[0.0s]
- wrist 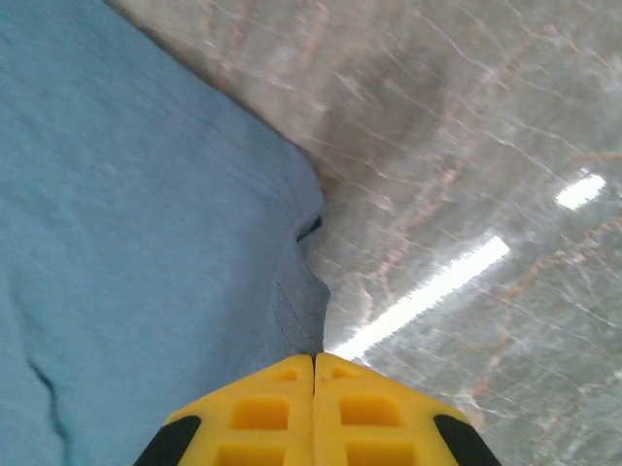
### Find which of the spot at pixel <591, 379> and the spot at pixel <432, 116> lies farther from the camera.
spot at pixel <591, 379>

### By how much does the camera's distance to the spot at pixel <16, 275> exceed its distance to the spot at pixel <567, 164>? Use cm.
5.6

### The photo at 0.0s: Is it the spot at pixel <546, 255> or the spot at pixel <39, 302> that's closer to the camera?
spot at pixel <546, 255>

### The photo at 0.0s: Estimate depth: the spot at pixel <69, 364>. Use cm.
19.6

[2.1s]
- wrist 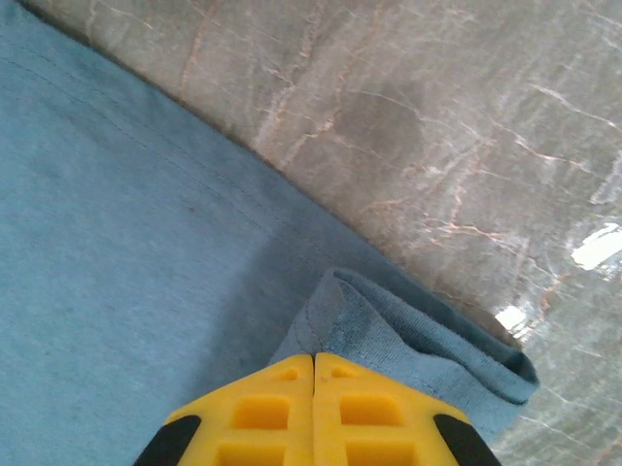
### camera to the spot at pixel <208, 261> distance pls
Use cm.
13.8

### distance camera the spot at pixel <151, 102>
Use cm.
12.4

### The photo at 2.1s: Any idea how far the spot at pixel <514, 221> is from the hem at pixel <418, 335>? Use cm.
4.7

